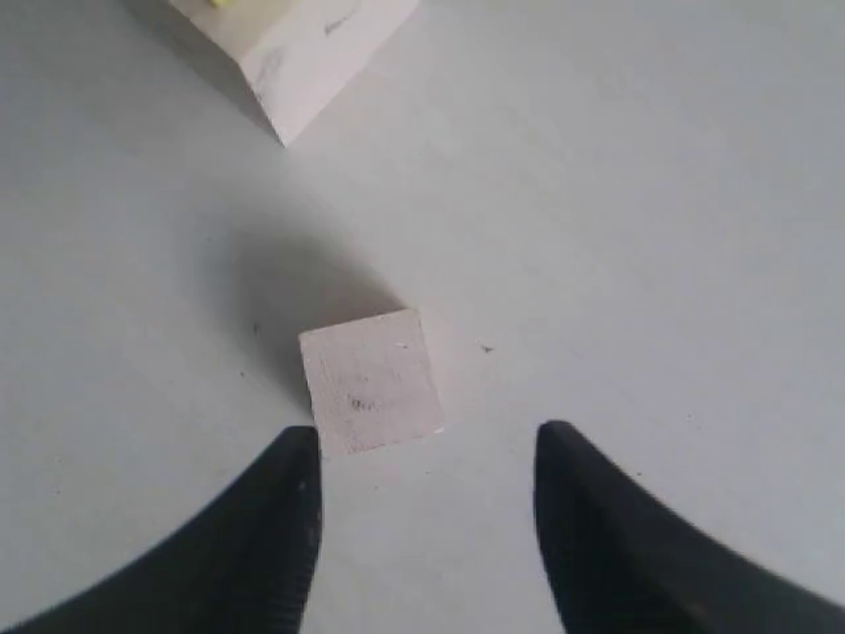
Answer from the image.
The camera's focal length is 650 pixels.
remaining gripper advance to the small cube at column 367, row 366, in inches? 3.2 in
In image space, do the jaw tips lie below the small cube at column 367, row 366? yes
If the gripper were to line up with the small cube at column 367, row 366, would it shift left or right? left
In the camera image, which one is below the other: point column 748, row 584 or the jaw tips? point column 748, row 584
